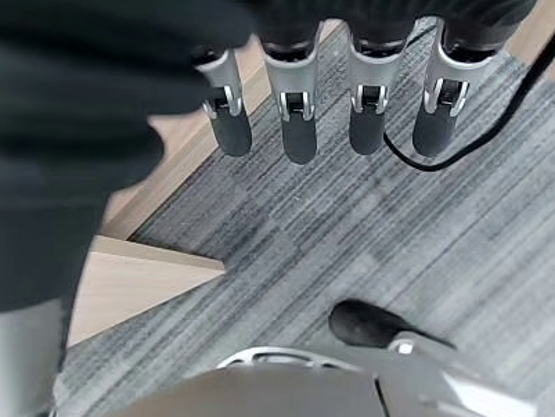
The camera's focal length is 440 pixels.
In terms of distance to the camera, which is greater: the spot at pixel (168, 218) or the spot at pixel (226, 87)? the spot at pixel (168, 218)
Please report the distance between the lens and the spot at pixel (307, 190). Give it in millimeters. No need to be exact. 642 mm
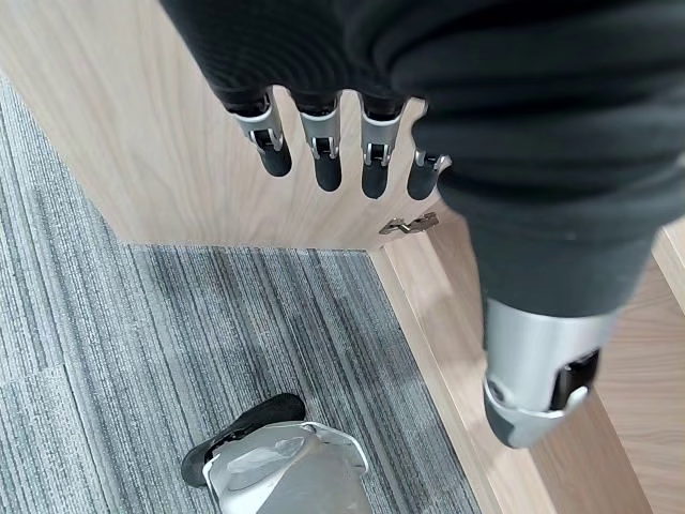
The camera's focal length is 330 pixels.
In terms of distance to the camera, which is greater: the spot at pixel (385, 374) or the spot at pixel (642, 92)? the spot at pixel (385, 374)
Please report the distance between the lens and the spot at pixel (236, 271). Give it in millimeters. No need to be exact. 588 mm
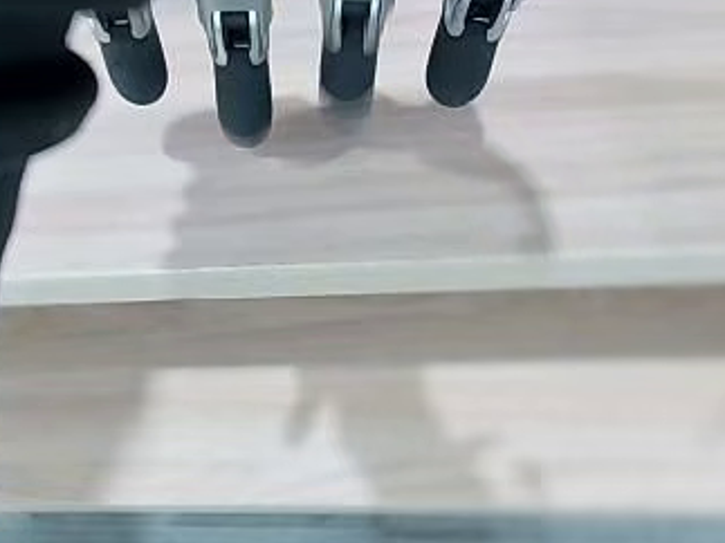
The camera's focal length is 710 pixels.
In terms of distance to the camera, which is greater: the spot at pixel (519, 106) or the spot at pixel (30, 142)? the spot at pixel (519, 106)
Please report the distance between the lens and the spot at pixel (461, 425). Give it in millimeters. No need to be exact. 504 mm
